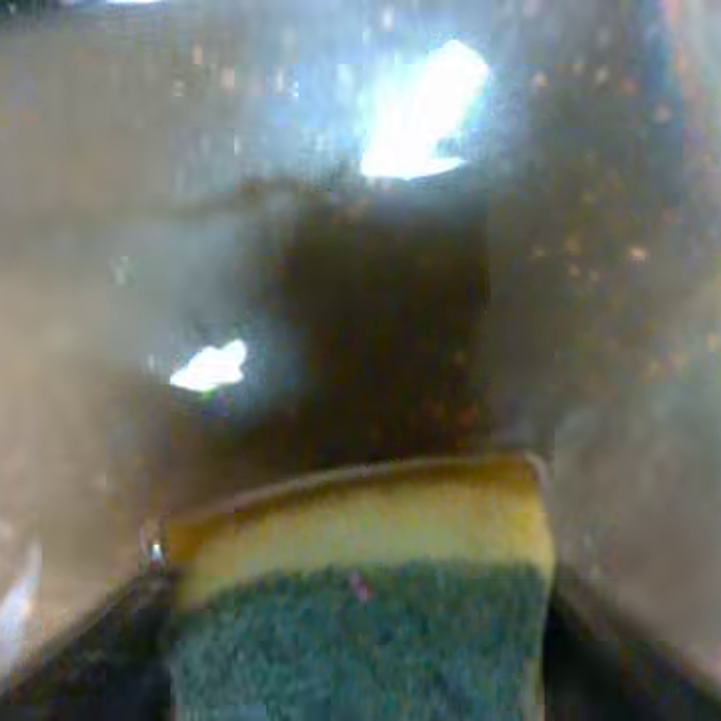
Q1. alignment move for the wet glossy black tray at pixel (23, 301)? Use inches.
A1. left 2.0 inches and up 1.5 inches

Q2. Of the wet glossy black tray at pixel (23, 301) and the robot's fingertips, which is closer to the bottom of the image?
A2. the robot's fingertips

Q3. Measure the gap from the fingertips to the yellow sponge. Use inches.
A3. 0.8 inches

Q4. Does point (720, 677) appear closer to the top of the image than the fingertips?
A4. no

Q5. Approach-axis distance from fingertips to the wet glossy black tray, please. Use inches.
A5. 0.8 inches

